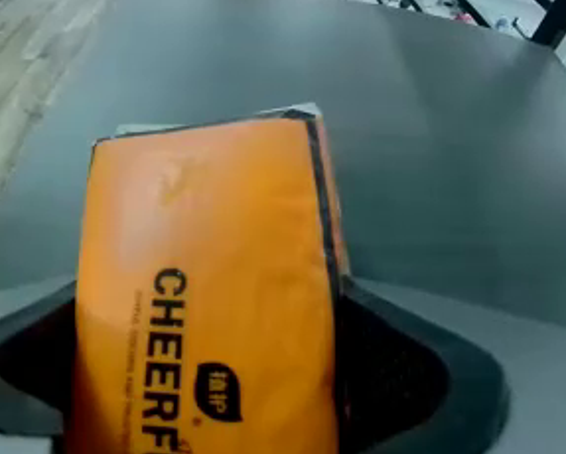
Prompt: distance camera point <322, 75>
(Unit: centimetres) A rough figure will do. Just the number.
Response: 32

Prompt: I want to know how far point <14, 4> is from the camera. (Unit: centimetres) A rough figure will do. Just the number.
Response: 130

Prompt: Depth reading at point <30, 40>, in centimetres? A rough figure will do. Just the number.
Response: 122

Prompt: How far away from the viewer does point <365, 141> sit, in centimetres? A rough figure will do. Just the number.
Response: 29

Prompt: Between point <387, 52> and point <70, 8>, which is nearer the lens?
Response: point <387, 52>

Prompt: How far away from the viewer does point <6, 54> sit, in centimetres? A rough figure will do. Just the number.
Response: 114

